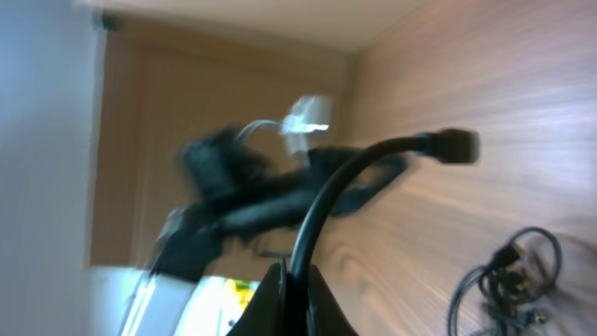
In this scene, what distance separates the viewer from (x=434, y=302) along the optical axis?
48.8cm

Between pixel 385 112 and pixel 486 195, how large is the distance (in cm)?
35.0

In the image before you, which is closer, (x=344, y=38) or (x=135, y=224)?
(x=344, y=38)

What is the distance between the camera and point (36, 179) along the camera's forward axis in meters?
1.448

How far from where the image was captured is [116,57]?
33.88 inches

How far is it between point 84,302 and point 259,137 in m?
1.582

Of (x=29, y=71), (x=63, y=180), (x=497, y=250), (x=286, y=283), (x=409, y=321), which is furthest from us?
(x=63, y=180)

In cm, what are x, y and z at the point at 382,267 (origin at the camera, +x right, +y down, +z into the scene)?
(18.7, 21.5, 64.6)

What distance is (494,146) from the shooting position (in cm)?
41.7

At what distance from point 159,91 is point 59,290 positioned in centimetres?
143.9

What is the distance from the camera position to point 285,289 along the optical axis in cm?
7.7

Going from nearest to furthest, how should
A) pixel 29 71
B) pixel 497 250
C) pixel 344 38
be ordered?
pixel 497 250 → pixel 344 38 → pixel 29 71

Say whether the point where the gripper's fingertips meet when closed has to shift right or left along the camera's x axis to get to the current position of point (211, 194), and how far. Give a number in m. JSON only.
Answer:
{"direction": "left", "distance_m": 0.087}

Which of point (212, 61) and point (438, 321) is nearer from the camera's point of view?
point (438, 321)

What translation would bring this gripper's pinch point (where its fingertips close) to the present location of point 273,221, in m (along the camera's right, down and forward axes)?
(-0.022, 0.021, 0.216)

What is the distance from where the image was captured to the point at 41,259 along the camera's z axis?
155.0 cm

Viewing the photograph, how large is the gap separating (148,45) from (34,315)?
167.4cm

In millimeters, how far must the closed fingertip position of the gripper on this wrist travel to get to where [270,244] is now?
892

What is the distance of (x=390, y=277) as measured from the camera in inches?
24.21

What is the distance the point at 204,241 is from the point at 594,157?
402 mm

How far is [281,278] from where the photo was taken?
0.259ft

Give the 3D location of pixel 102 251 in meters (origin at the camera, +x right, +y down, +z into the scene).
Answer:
(-0.583, 0.254, 0.904)

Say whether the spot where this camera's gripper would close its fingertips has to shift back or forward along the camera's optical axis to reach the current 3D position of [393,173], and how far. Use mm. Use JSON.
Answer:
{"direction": "forward", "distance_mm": 204}

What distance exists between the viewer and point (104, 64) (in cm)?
86.0

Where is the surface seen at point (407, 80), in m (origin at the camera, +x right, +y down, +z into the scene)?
(0.241, -0.186, 0.650)

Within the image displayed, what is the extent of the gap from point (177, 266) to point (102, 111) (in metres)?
0.766

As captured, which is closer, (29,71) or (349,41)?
(349,41)
